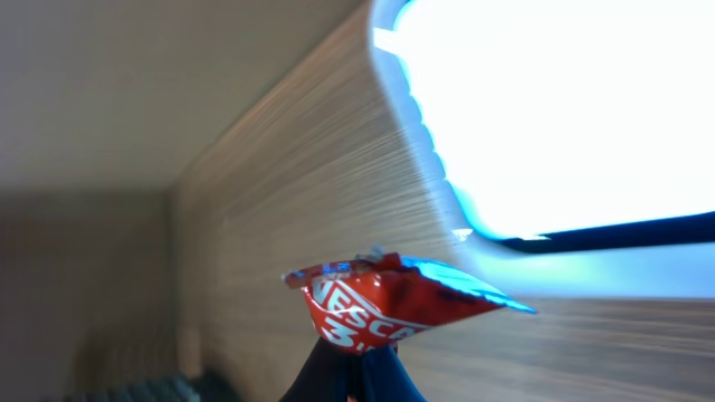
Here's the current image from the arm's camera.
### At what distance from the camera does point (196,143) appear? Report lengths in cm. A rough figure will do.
Its depth is about 51 cm.

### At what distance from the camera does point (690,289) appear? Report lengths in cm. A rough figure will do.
Its depth is about 13 cm.

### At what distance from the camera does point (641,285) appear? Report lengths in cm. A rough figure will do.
Its depth is about 14 cm.

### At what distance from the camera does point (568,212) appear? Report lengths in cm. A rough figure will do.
Its depth is about 16 cm.

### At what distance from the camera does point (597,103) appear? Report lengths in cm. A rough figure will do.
Its depth is about 15 cm.

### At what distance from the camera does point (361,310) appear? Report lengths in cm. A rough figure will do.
Its depth is about 6 cm.

